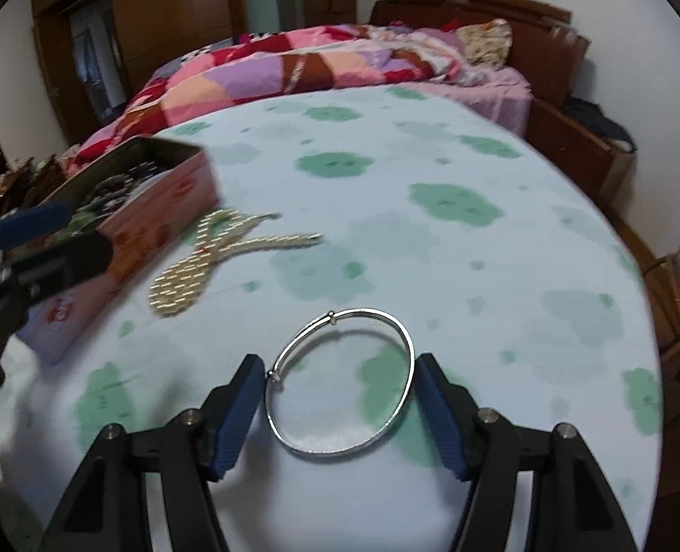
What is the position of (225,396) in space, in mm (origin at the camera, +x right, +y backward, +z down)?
(-37, -84, 39)

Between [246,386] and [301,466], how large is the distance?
4.3cm

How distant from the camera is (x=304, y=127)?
0.946 ft

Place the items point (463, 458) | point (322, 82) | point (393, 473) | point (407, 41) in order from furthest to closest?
point (407, 41)
point (322, 82)
point (393, 473)
point (463, 458)

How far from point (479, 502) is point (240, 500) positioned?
0.314 ft

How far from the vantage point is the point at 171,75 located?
1.105 metres

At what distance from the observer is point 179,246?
0.186 meters

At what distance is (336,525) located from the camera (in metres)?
0.081

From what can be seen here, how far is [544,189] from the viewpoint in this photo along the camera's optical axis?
0.208 m

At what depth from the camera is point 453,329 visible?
13.8cm

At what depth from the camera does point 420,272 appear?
0.162 metres

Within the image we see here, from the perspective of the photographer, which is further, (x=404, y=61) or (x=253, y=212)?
(x=404, y=61)

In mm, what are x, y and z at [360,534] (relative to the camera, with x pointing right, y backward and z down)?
(8, -78, 98)

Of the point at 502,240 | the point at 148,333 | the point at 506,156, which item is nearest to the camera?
the point at 148,333

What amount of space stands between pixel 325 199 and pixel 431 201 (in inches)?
3.05

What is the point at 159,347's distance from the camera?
13.5 cm

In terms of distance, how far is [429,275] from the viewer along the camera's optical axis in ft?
0.527

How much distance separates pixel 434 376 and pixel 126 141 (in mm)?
344

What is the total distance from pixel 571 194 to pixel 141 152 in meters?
0.445

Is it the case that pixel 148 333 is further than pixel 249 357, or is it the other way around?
pixel 148 333

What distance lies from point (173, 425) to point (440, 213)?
19.5 centimetres

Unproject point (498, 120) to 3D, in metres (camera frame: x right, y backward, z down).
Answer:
(0.731, -1.055, -0.722)

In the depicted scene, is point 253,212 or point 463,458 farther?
point 253,212
